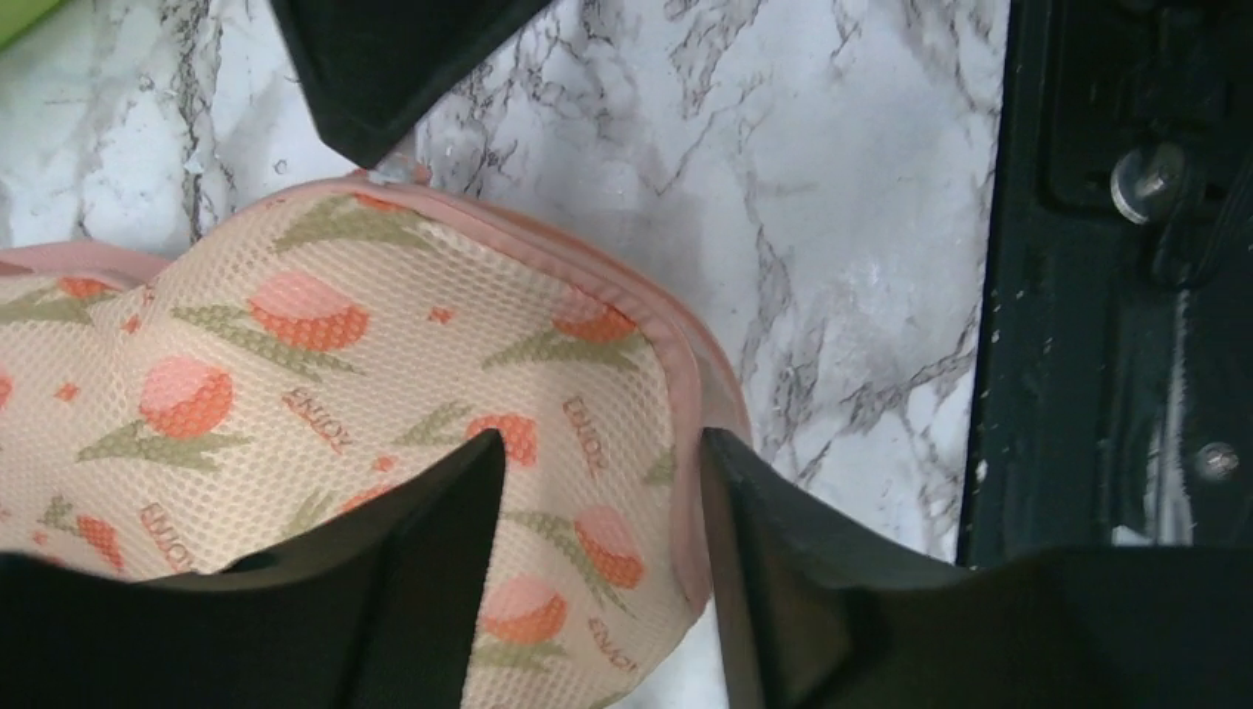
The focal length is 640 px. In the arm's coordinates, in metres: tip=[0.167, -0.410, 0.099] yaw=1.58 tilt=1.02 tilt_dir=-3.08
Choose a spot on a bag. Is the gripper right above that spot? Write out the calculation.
Bag: pixel (294, 383)
Spot straight below the gripper: (604, 442)
Offset right in the image ≈ -0.079 m
Offset up in the image ≈ 0.016 m
Image right, in the arm's axes = (cos(yaw), sin(yaw)) = (cos(1.58), sin(1.58)) = (-0.009, 1.000)
Image up, in the arm's axes = (-sin(yaw), cos(yaw)) = (-1.000, -0.009)
Move = offset right × image right + offset up × image up = -0.079 × (-0.009, 1.000) + 0.016 × (-1.000, -0.009) = (-0.015, -0.079) m
Goal = tip + move = (0.167, -0.410) + (-0.015, -0.079) = (0.152, -0.489) m
Distance to move = √((-0.015)² + (-0.079)²) = 0.080 m
Lined up (within 0.02 m)? 0.080 ≥ 0.02, so no
